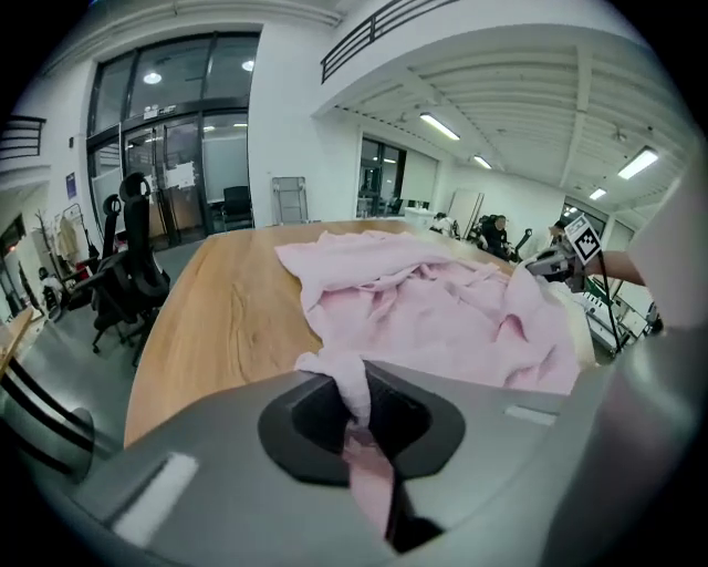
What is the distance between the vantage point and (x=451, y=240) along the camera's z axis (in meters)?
0.695

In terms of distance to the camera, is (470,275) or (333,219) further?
(333,219)

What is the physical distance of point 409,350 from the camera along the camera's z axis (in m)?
0.174

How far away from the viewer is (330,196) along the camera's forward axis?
3.516 metres

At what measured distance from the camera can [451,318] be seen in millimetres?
225

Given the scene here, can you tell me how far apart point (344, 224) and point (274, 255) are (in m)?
0.430

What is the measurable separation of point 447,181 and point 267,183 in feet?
19.850

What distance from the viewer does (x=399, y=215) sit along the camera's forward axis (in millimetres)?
5115

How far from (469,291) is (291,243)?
0.488 meters

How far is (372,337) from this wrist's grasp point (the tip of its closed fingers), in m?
0.076

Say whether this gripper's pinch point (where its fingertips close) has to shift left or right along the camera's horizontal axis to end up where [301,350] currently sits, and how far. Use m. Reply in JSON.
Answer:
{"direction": "left", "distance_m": 0.066}

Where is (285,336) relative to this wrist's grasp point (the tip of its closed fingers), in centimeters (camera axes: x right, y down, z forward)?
(-9.1, 1.6, 8.6)

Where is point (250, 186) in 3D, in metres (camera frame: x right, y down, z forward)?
(-1.886, -1.750, 2.586)

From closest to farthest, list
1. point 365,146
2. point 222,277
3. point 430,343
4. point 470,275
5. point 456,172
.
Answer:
point 430,343, point 222,277, point 470,275, point 365,146, point 456,172

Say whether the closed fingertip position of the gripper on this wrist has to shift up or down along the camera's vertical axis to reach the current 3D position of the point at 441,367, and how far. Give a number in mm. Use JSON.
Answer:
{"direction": "down", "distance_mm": 40}

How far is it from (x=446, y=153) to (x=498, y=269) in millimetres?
6748

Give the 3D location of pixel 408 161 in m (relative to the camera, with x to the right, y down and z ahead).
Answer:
(1.738, -3.663, 4.332)

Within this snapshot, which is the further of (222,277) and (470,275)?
(470,275)

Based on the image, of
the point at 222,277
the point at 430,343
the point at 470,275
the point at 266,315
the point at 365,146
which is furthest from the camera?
the point at 365,146

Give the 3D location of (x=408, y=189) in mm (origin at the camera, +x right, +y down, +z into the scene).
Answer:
(1835, -2937, 4865)

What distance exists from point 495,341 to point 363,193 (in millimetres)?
4762

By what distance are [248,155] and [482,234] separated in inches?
186.20

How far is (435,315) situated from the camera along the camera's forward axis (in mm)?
229

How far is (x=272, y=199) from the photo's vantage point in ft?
9.487

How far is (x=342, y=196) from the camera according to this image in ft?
12.040

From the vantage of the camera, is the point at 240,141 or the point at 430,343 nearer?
the point at 430,343

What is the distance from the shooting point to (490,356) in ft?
0.554
